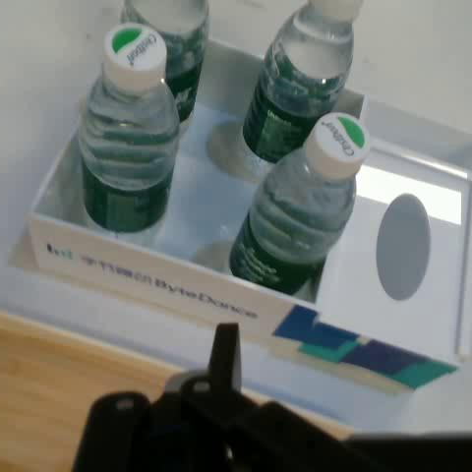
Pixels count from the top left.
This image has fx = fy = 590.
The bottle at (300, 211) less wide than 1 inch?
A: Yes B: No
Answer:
B: No
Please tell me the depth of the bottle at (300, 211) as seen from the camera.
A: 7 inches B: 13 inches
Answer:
B: 13 inches
